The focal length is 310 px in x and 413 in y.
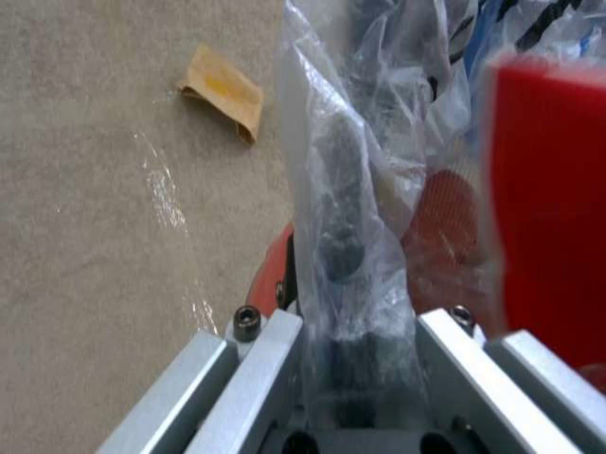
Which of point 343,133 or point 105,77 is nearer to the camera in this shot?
point 343,133

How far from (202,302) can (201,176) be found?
18.3 centimetres

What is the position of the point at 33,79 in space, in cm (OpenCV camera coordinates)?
(-44.1, -18.1, 50.2)

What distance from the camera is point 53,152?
1.557ft

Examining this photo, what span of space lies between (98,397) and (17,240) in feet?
0.644

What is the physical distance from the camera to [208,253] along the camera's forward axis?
533mm

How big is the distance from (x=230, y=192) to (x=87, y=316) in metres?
0.275

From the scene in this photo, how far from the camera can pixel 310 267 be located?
3.72 inches

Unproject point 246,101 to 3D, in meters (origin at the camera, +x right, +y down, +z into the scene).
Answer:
(-0.109, -0.182, 0.599)

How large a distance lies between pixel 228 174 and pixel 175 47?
0.835 ft

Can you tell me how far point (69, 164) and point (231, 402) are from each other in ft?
1.797

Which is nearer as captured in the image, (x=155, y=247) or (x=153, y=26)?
(x=155, y=247)

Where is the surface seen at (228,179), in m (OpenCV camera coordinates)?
(-0.144, -0.069, 0.603)

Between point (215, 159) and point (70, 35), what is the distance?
30.6 centimetres

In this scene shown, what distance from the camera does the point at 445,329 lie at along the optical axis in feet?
0.278

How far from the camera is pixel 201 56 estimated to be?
0.569 m

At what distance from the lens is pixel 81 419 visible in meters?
0.379

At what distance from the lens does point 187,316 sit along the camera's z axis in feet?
1.574

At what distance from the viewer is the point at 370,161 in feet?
0.312

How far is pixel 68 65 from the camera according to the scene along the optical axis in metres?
0.538

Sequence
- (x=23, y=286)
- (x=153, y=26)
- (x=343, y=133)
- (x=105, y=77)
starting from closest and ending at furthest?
(x=343, y=133) < (x=23, y=286) < (x=105, y=77) < (x=153, y=26)

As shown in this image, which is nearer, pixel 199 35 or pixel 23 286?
pixel 23 286

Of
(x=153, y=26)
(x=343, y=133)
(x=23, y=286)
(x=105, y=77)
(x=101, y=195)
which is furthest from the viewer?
(x=153, y=26)
